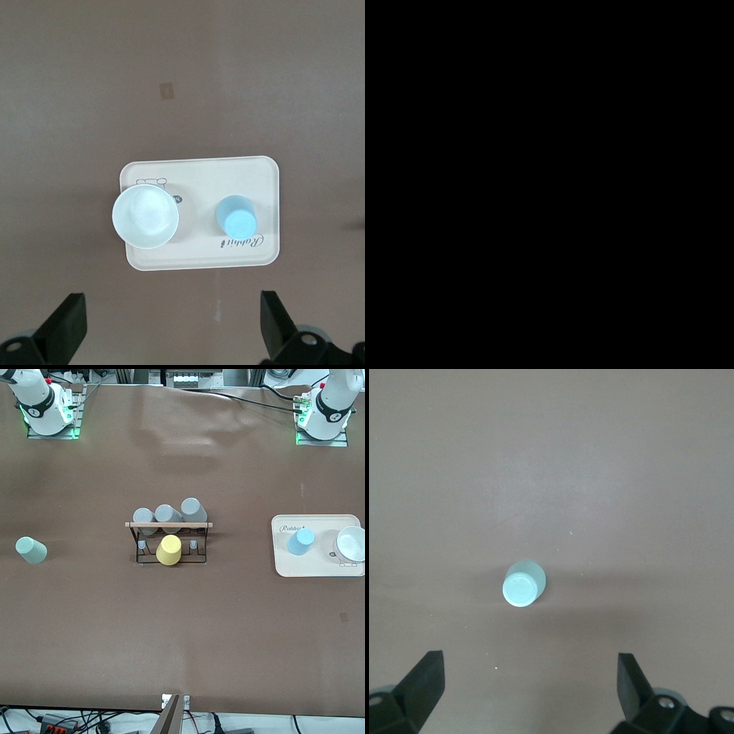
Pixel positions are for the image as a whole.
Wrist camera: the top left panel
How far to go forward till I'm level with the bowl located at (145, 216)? 403 mm.
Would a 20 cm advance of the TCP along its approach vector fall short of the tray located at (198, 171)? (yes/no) Yes.
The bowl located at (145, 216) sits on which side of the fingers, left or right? Left.
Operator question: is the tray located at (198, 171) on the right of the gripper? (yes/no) Yes.
